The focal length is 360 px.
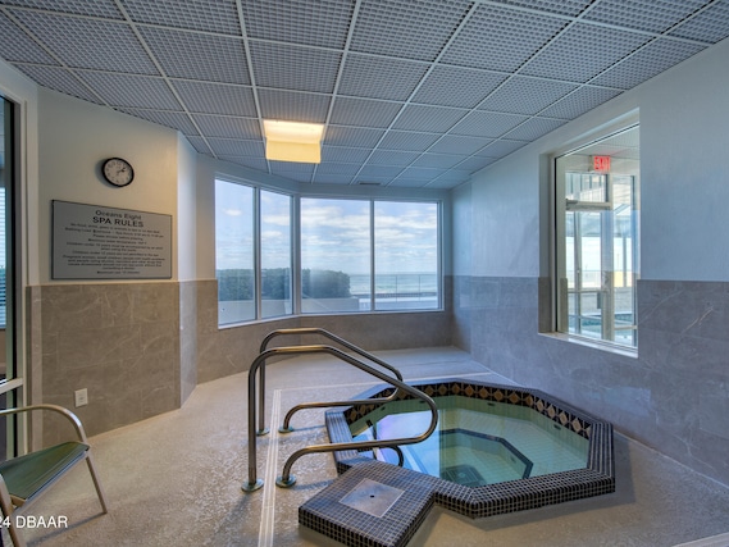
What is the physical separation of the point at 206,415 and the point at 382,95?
10.1 ft

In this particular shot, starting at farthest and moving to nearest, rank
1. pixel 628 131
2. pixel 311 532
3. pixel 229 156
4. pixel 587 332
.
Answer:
1. pixel 229 156
2. pixel 587 332
3. pixel 628 131
4. pixel 311 532

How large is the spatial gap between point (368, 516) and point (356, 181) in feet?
14.7

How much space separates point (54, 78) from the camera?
2.54 meters

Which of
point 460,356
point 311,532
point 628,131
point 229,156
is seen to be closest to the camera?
point 311,532

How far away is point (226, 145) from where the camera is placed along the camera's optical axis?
3.88m

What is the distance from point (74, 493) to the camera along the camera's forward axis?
2143 millimetres

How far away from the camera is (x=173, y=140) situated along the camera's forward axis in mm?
3398

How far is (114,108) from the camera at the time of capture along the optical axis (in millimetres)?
2983

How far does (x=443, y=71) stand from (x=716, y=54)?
161 centimetres

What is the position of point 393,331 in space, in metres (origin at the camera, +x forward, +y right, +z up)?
(5.84, 0.49, -0.94)

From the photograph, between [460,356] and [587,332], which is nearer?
[587,332]

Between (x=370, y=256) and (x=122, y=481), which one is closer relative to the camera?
(x=122, y=481)

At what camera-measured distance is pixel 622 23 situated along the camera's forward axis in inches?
76.2

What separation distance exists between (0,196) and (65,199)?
1.22 feet

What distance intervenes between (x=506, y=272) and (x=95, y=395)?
13.9 ft

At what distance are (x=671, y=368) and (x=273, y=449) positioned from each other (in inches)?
111

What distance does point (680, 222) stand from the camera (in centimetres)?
234

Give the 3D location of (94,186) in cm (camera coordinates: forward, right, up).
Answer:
(292, -214, 69)

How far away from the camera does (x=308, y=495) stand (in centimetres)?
207

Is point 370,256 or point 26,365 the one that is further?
point 370,256

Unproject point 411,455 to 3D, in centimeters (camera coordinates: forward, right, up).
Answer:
(289, 39, -147)

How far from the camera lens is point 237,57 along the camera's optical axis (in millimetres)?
2252
